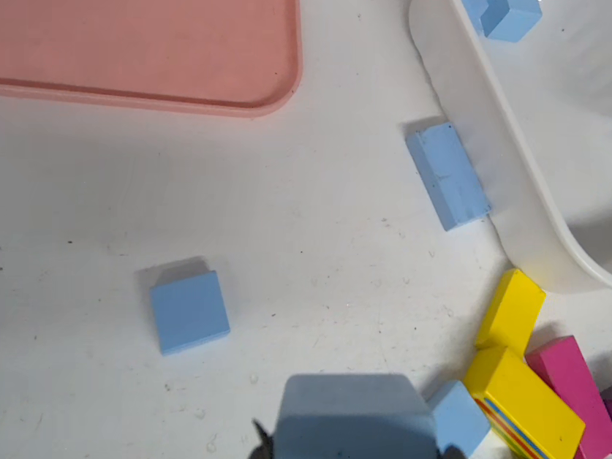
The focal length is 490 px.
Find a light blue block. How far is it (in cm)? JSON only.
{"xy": [436, 149], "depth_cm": 30.9}
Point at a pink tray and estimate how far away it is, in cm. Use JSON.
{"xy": [144, 12], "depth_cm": 28.3}
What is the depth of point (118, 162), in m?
0.251
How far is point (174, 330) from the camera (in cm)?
21.9
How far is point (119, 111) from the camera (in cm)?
26.0
